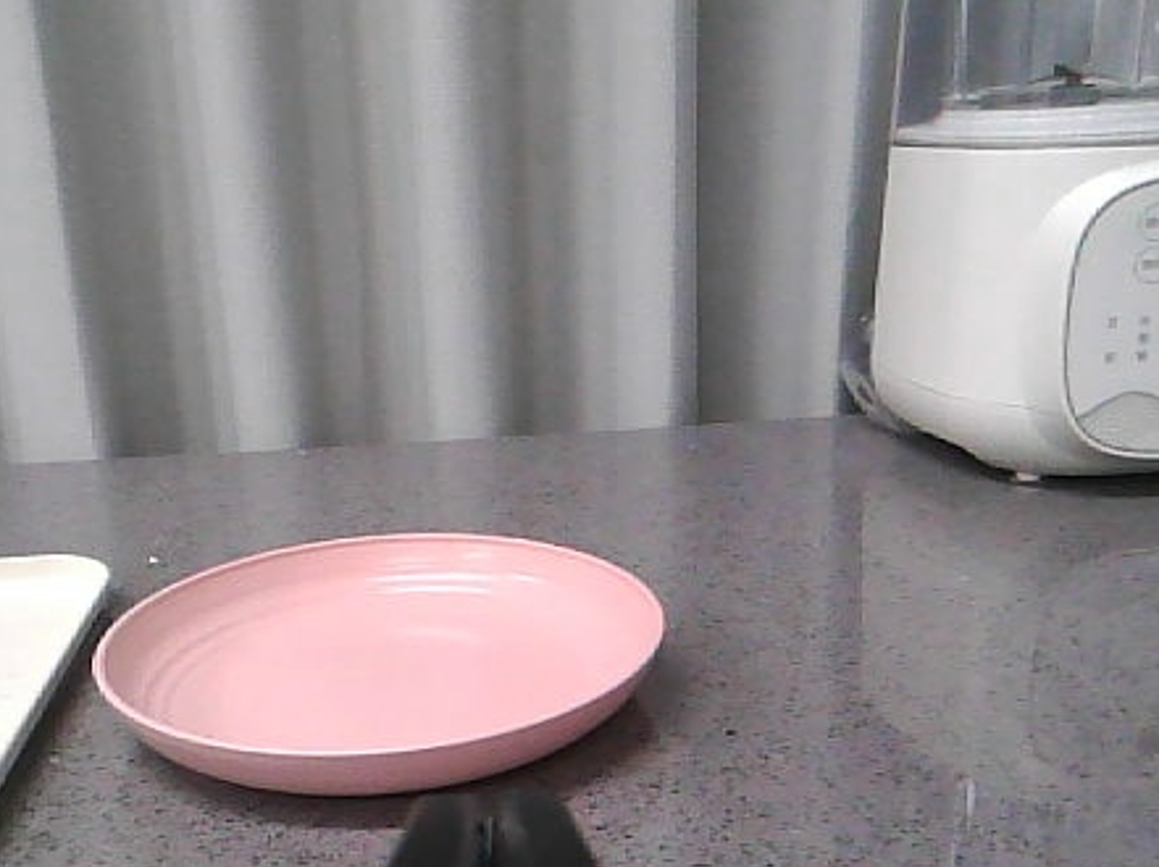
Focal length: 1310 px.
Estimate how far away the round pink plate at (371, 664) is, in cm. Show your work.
Physical size: about 18.2 cm
Endpoints: (98, 683), (657, 646)
Size in the image = sqrt((657 - 98)^2 + (683 - 646)^2) = 560 px
Depth = focal length * physical size / size in the image = 1310 * 18.2 / 560 = 42.6 cm
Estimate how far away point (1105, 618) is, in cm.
49.9
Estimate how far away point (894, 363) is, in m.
0.719
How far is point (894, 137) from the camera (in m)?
0.716
